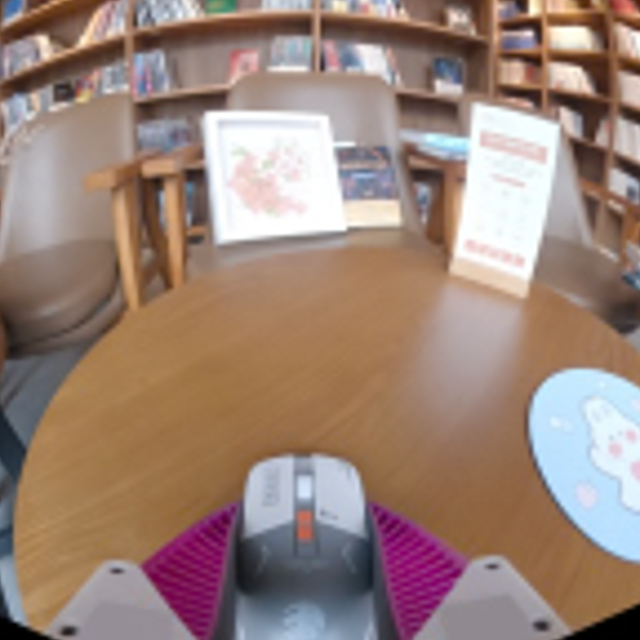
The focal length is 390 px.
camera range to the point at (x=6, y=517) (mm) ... 592
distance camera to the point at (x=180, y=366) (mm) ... 300
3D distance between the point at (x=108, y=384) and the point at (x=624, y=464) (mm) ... 415
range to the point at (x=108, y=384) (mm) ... 277
